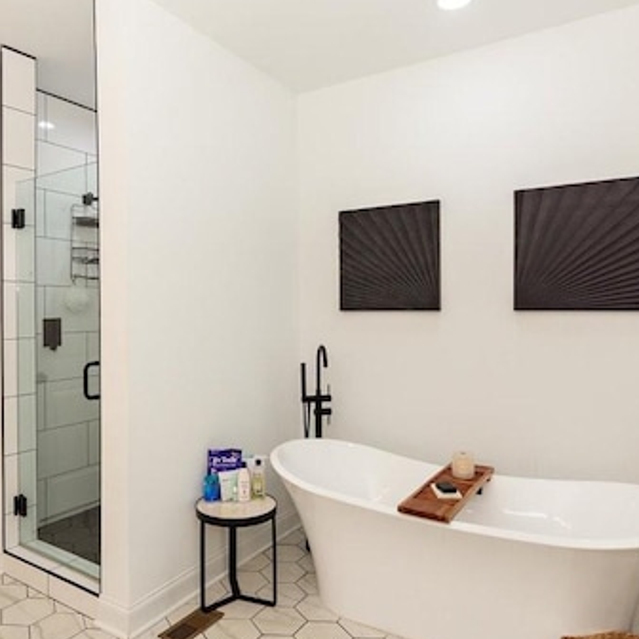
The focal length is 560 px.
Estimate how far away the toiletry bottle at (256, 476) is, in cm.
263.3
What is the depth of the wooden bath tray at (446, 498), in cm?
210.9
